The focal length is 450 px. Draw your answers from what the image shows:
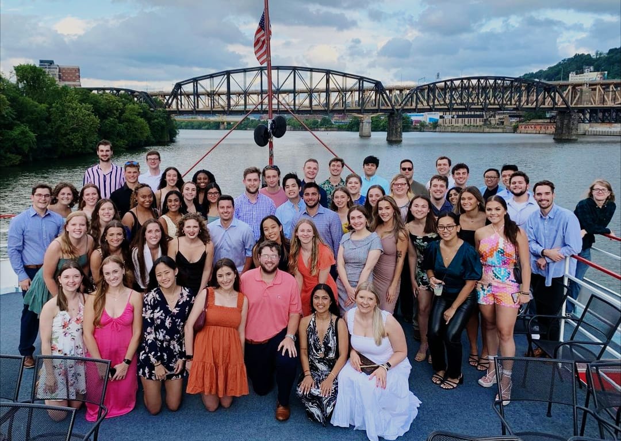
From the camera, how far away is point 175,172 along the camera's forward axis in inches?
197

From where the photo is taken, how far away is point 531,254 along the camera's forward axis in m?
4.06

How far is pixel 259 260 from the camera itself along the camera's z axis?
144 inches

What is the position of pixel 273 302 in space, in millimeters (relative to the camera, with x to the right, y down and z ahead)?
(-272, 613, 3371)

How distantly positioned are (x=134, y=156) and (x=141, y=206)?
37674 millimetres

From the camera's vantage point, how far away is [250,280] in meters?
3.39

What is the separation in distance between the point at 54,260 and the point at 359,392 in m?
2.54

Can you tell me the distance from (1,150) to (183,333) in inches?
1248

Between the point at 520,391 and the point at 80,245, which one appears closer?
the point at 520,391

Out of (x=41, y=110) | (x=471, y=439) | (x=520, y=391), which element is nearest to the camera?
(x=471, y=439)

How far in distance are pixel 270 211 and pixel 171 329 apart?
5.88 feet

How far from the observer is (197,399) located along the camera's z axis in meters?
3.50

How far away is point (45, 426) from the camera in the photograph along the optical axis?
7.73 feet

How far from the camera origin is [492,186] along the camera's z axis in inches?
214

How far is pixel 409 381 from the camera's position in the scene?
373 centimetres

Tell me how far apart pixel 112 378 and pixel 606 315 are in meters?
3.51

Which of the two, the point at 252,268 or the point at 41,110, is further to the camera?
the point at 41,110

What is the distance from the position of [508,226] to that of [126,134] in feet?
155

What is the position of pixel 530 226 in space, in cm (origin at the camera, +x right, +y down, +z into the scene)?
(196, 5, 402)

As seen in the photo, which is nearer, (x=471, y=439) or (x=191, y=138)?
(x=471, y=439)

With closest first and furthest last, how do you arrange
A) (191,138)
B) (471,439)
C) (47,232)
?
(471,439) → (47,232) → (191,138)

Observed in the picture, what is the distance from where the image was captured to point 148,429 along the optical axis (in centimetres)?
312

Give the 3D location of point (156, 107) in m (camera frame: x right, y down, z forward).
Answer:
(-25.18, -18.38, 73.75)
